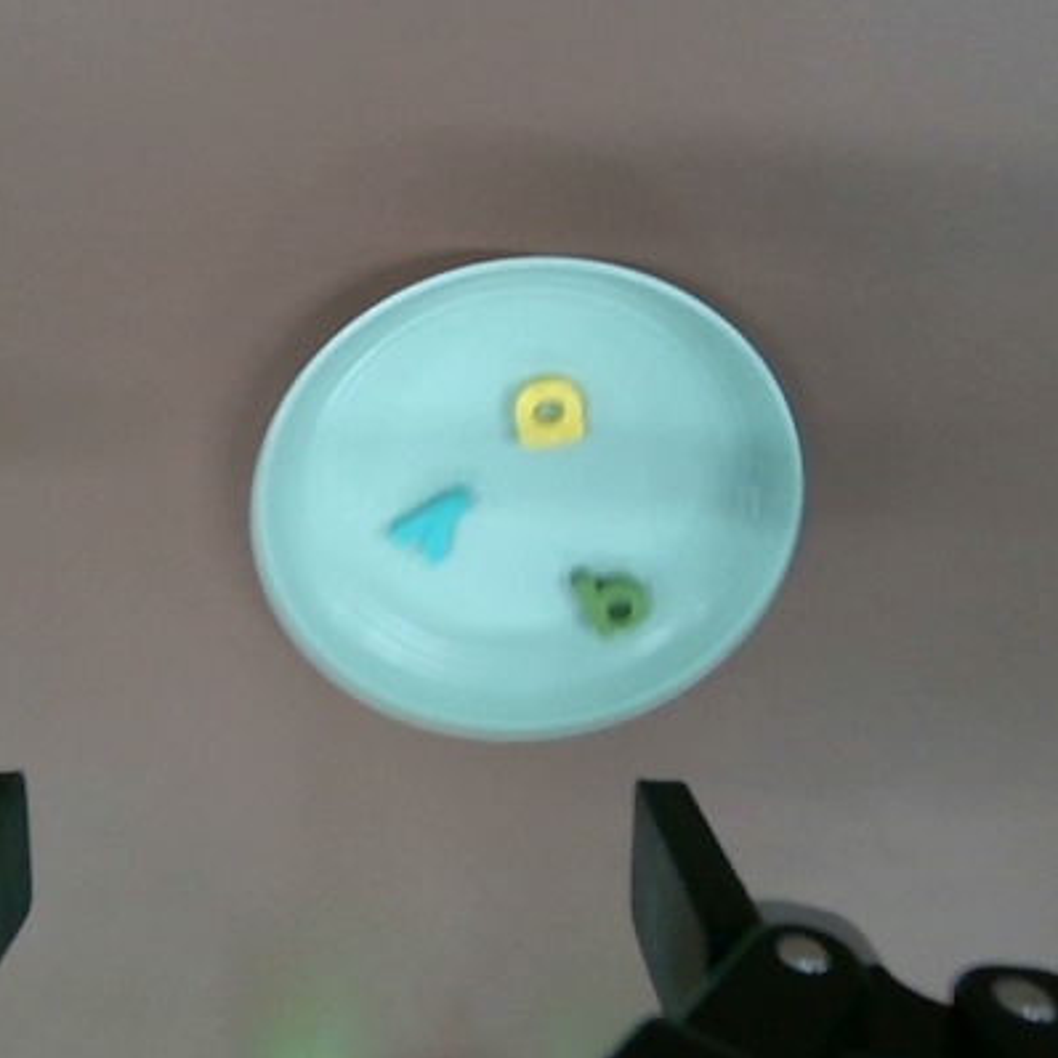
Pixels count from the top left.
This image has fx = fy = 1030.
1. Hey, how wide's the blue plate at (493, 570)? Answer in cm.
19.8 centimeters
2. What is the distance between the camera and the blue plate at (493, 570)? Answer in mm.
407 millimeters
